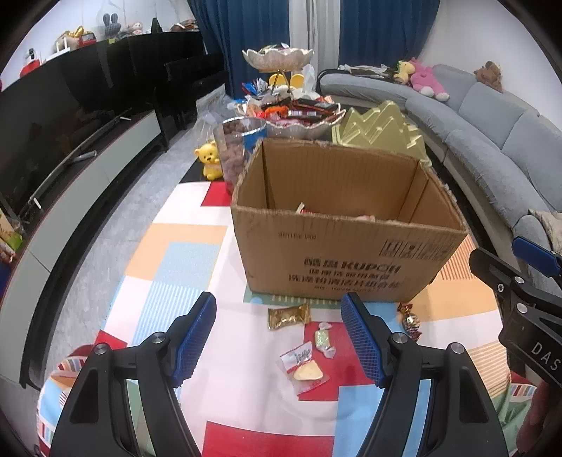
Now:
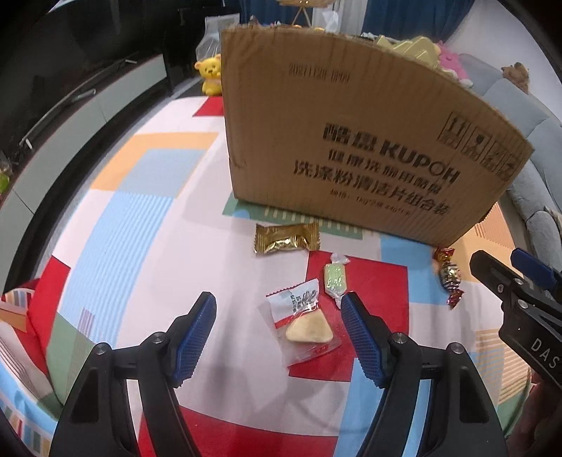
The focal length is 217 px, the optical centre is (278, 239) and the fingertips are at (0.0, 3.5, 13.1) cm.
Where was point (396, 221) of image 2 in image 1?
[363, 295]
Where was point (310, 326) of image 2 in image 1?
[308, 370]
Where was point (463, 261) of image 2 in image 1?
[424, 306]
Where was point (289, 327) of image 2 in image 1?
[296, 372]
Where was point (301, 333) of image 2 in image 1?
[303, 375]
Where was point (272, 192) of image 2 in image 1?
[276, 287]
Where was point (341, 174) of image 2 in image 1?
[319, 279]
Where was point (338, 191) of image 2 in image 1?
[318, 286]
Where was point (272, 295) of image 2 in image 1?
[283, 355]
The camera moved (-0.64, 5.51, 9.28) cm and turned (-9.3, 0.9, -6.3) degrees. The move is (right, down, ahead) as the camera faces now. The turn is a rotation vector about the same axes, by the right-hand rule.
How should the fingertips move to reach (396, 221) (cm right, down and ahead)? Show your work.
In image 1: (363, 295)
Lens distortion: too large to triangulate
Depth ≈ 16.7 cm
Right of the camera ≈ 10.2 cm
Down from the camera ≈ -1.5 cm
Offset = (right, down, depth) − fingertips = (10.2, -1.5, 16.7) − (0.0, 3.5, 13.1) = (10.2, -5.0, 3.6) cm
Between the fingers? no
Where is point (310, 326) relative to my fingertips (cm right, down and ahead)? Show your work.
In image 1: (308, 370)
Lens distortion: significant, but it mostly cancels in the depth
Corrected for the turn = (308, 370) rotated by (9.3, -0.9, 6.3) degrees = (291, 328)
Parallax in x = 291 − 310 = -19 px
Pixels from centre = 291 − 278 = 13 px
Depth = (focal length × move right − pixels from centre × move ahead) / parallax = (217 × (-0.64) − 13 × 9.28) / (-19) = (-138.88 − 120.64) / (-19) = -259.52 / (-19) = 13.7 cm
Right of the camera ≈ 2.1 cm
Down from the camera ≈ 5.9 cm
Offset = (right, down, depth) − fingertips = (2.1, 5.9, 13.7) − (0.0, 3.5, 13.1) = (2.1, 2.4, 0.6) cm
Between the fingers? no
